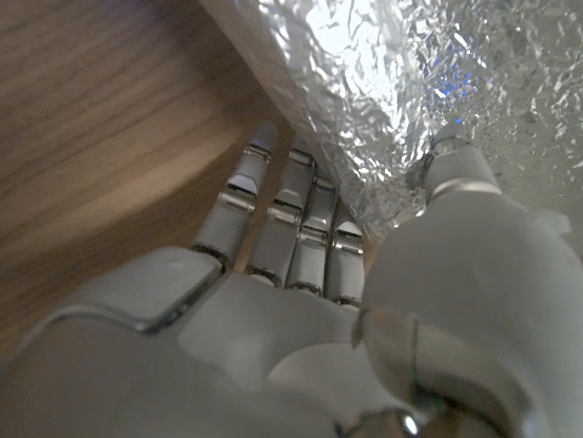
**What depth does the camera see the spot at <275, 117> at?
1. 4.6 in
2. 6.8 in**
2

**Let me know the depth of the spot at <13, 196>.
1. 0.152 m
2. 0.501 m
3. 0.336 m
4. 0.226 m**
1

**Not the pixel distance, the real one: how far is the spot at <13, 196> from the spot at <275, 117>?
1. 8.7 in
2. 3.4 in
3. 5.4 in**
3

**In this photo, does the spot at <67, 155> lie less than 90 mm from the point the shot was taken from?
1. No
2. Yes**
1

